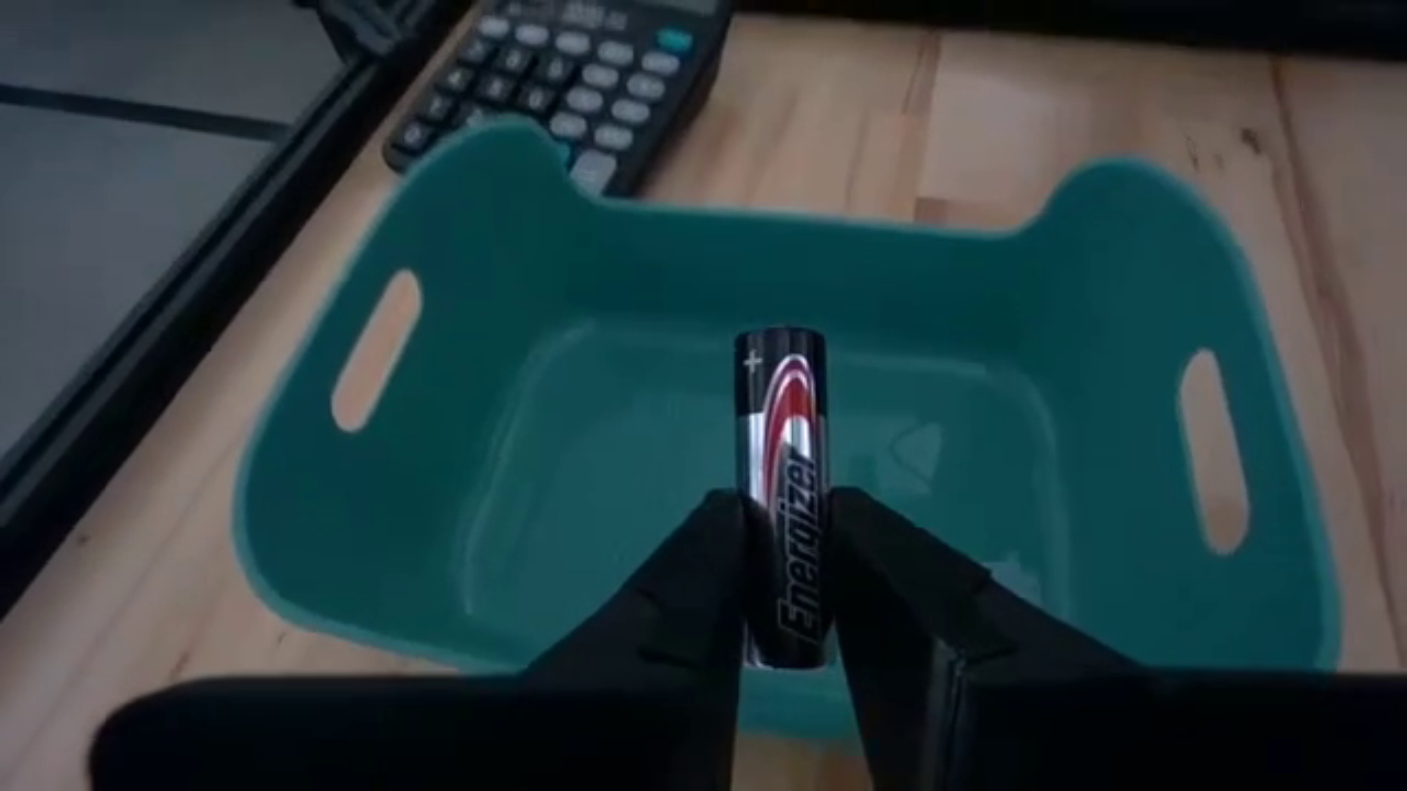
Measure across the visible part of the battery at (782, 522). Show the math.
Physical size ≈ 4.6 cm
Edge pixels: (779, 328), (785, 666)
Size in pixels = √((785 - 779)² + (666 - 328)²) = 338 px
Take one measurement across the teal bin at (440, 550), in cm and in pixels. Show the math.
Physical size ≈ 20.6 cm
Edge pixels: (278, 394), (1284, 394)
Size in pixels = 1284 - 278 = 1006 px
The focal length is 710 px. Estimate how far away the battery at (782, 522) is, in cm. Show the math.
Distance = focal length × physical size / size in pixels = 710 × 4.6 / 338 = 9.7 cm
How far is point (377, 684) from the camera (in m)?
0.035
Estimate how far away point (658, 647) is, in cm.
6.1
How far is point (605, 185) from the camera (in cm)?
27.2
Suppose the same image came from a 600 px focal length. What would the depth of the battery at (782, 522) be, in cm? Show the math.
Distance = focal length × physical size / size in pixels = 600 × 4.6 / 338 = 8.2 cm
